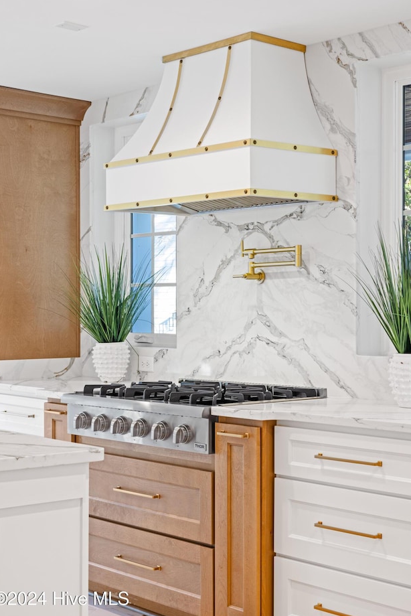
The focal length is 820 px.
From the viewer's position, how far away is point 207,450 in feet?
9.86

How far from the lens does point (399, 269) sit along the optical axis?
3038mm

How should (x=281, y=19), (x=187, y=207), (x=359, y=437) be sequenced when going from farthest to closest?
1. (x=187, y=207)
2. (x=281, y=19)
3. (x=359, y=437)

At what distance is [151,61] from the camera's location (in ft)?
12.7

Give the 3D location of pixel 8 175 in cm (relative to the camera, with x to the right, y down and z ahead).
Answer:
(-107, -72, 444)

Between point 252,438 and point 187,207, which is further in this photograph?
point 187,207

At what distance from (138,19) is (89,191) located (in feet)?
4.98

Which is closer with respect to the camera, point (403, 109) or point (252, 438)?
point (252, 438)

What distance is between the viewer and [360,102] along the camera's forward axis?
11.3 feet

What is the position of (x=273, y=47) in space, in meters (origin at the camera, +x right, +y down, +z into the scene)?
(0.29, -1.10, 3.47)

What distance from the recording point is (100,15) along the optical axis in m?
3.28

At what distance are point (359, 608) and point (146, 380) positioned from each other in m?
1.92

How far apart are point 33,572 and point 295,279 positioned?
208cm

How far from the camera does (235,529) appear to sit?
116 inches

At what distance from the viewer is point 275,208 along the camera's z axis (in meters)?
3.73

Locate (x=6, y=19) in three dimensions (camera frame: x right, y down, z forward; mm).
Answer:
(-809, -1171, 3337)

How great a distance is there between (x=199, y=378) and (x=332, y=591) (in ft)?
4.87

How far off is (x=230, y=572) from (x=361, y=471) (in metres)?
0.66

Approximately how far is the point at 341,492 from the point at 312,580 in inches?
13.1

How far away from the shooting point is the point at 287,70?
3.50 m

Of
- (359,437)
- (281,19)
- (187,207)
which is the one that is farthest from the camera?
(187,207)

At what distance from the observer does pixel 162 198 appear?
358 cm
